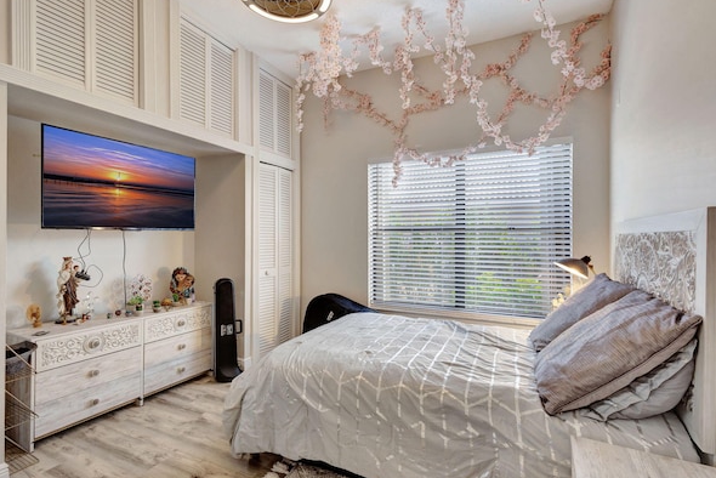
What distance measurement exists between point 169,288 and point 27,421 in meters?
1.50

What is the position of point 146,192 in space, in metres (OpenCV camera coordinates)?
(-1.69, -0.37, 2.84)

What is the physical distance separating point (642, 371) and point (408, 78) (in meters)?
3.00

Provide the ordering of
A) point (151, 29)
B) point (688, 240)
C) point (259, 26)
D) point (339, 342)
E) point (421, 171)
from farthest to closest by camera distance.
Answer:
point (421, 171) > point (259, 26) > point (151, 29) > point (339, 342) > point (688, 240)

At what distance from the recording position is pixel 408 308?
11.8 ft

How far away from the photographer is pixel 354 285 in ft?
12.6

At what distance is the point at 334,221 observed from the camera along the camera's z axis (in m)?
3.95

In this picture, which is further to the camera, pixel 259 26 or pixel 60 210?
pixel 259 26

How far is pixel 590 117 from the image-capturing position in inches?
116

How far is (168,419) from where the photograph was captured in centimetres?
249

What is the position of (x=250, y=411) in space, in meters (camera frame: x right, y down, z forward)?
(-0.57, 0.92, 1.90)

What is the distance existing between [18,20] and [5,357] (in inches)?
70.9

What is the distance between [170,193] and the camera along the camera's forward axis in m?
3.03

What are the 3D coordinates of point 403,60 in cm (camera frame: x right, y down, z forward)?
(41, -164, 335)

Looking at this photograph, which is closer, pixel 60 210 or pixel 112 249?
pixel 60 210

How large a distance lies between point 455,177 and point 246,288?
2.21 meters

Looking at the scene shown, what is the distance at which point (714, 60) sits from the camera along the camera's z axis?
1159mm

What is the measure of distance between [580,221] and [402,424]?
7.63 feet

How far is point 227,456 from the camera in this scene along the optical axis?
207 cm

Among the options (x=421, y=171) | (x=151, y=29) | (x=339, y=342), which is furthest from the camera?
(x=421, y=171)

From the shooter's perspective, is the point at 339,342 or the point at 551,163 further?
the point at 551,163

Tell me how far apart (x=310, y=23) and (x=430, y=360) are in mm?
2741

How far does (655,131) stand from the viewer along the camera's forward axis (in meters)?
1.71
